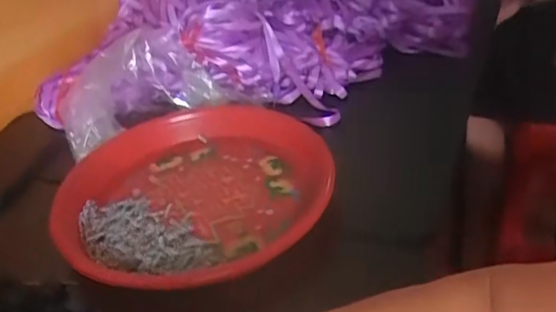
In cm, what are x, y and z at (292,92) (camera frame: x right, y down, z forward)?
(1.6, -7.2, 65.5)

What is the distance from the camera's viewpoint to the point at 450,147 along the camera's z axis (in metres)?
1.141

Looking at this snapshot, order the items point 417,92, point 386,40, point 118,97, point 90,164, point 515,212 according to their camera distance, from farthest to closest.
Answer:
1. point 515,212
2. point 417,92
3. point 386,40
4. point 118,97
5. point 90,164

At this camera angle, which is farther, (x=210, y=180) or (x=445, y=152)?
(x=445, y=152)

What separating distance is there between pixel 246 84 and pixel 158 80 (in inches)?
3.83

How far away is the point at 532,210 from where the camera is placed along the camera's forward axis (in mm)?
1320

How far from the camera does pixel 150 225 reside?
0.482m

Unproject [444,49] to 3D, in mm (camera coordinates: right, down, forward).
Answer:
(204, -131, 708)

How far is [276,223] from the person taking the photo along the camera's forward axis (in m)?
0.472

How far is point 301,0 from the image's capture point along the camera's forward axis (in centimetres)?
65.9

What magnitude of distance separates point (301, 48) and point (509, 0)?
2.152 ft

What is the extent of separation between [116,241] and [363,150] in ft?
1.881

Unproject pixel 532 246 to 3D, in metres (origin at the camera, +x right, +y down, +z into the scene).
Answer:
(0.630, 0.224, 1.429)

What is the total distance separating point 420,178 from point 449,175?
130 millimetres

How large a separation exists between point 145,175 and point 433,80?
1.489 feet

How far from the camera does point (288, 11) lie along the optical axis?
645mm

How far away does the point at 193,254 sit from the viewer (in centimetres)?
44.8

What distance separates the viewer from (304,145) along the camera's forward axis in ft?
1.765

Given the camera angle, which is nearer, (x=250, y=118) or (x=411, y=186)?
(x=250, y=118)

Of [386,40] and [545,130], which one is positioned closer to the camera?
[386,40]

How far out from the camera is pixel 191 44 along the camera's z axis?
2.028 ft

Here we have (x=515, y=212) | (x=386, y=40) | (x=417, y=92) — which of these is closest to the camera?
(x=386, y=40)

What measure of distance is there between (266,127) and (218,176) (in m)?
0.071
